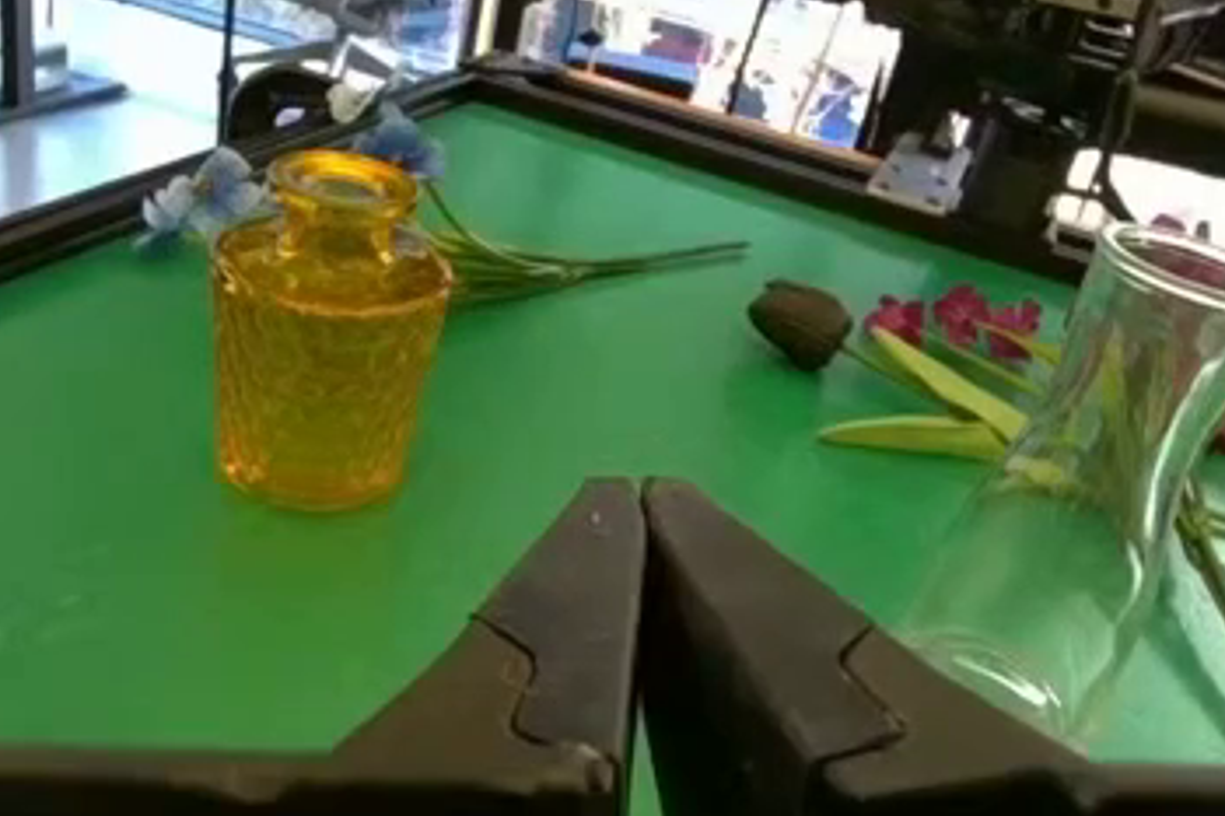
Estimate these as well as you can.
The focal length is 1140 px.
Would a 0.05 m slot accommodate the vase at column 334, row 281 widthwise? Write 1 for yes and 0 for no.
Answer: 0
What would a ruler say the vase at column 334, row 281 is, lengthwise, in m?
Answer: roughly 0.111 m
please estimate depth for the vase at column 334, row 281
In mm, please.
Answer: roughly 333 mm
